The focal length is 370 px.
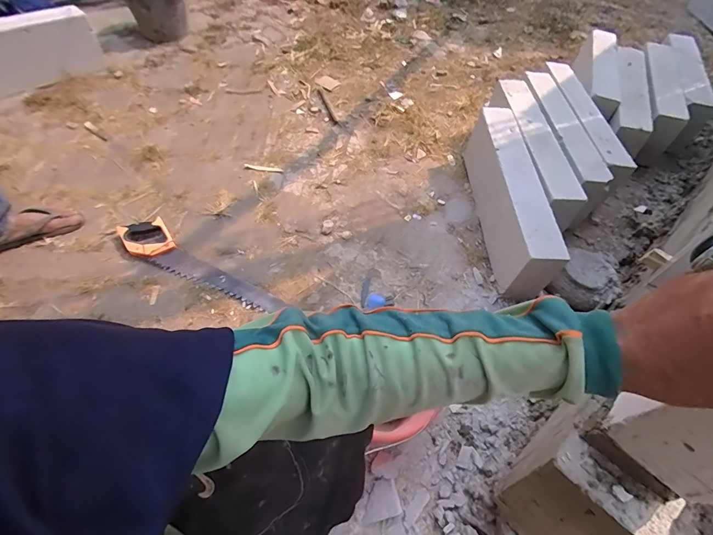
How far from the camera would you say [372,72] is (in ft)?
5.579

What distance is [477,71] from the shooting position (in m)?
1.742

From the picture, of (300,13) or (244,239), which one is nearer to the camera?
(244,239)

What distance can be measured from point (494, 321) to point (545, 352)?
4.6 cm

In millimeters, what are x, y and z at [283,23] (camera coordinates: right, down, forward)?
(-377, -1264, 1923)

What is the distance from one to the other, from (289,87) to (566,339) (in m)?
1.626

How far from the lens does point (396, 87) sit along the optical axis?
5.361ft

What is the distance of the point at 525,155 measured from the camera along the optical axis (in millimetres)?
1068

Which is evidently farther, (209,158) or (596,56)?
(596,56)

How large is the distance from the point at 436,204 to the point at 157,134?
952mm

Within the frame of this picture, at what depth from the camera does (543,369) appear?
277 mm

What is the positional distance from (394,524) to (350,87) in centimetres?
156.2

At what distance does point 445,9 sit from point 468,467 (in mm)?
2448

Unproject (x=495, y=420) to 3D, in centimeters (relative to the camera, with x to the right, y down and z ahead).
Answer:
(30.3, 33.3, 80.9)

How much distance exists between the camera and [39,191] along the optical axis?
3.322ft

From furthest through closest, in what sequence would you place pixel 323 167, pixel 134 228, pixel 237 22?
pixel 237 22 → pixel 323 167 → pixel 134 228

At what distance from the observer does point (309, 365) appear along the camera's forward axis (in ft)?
0.988

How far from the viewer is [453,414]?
0.812 m

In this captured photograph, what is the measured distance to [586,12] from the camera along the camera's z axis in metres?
2.188

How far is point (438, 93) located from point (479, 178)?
62.2 centimetres

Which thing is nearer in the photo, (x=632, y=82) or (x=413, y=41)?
(x=632, y=82)

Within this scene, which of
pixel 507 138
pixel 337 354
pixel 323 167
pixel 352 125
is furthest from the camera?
pixel 352 125

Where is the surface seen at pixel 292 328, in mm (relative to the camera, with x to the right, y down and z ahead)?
(-51, 48, 292)
